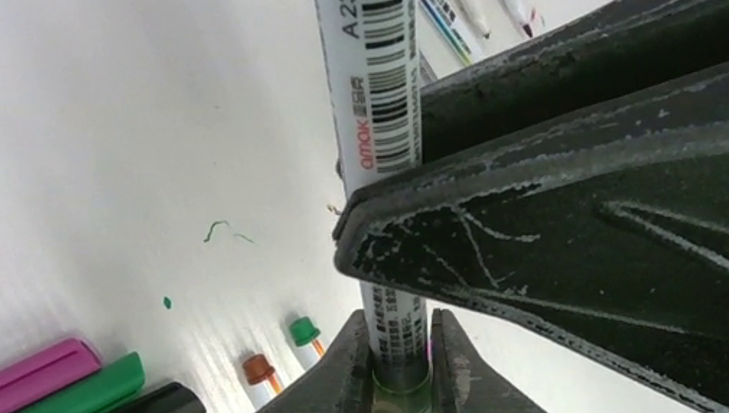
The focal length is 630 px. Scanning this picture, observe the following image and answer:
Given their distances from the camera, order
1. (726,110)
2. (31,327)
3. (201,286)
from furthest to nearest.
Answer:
(201,286) > (31,327) > (726,110)

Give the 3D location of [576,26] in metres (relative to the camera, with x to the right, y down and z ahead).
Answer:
(0.031, -0.026, 0.089)

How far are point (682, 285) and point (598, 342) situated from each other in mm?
15

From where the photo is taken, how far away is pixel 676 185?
0.252 feet

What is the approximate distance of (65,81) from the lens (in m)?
0.215

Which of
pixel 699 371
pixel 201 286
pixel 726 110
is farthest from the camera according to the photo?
pixel 201 286

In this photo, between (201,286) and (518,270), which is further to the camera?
(201,286)

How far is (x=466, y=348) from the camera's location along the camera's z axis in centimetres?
11.1

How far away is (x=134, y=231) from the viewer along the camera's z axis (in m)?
0.219

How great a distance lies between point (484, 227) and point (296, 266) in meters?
0.170

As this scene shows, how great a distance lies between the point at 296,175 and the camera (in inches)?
9.84

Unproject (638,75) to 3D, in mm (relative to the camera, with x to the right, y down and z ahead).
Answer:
(39, -19, 88)

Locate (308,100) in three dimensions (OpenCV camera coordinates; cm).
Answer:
(-2.2, -4.2, 25.6)

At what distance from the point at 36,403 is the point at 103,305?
0.116 ft

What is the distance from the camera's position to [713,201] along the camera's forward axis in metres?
0.079

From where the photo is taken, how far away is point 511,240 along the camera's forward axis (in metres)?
0.083

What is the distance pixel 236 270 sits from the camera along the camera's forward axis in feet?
0.767

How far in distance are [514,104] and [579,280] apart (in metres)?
0.027

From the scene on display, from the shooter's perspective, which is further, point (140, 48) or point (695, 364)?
point (140, 48)

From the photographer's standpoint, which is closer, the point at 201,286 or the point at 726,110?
the point at 726,110

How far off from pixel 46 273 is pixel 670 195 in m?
0.191

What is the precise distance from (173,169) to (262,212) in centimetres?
3.5

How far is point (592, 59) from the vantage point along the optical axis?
0.087 metres
